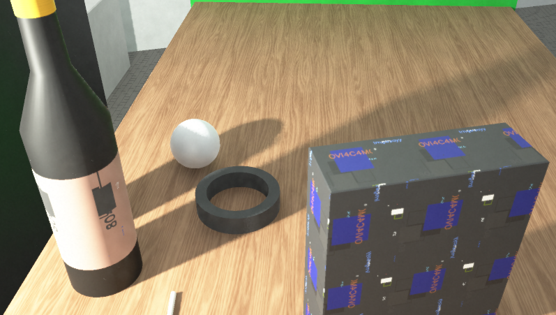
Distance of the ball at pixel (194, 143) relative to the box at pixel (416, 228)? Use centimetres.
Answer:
About 35.8 centimetres
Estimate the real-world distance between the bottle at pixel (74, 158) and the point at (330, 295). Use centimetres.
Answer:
About 24.0 centimetres
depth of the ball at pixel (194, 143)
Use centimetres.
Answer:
About 67.7 centimetres
